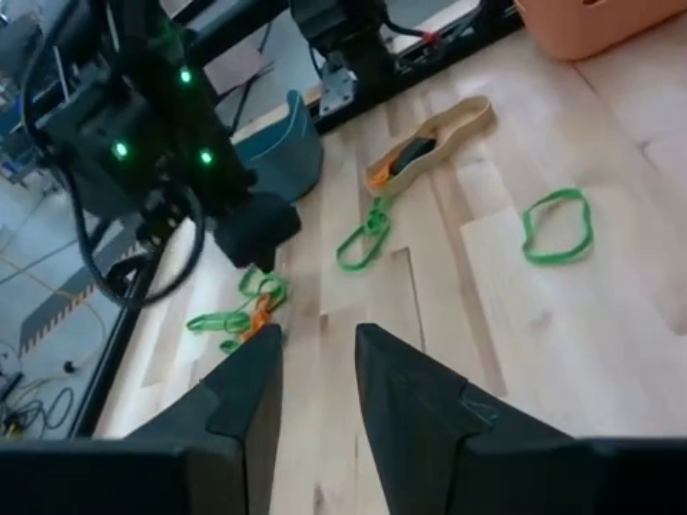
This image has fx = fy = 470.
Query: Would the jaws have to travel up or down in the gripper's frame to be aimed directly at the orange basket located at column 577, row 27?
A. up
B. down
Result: A.
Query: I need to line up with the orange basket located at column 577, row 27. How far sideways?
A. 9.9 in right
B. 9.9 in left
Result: A.
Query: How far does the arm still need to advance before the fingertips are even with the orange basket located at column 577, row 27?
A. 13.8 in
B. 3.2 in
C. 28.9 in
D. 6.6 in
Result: A.
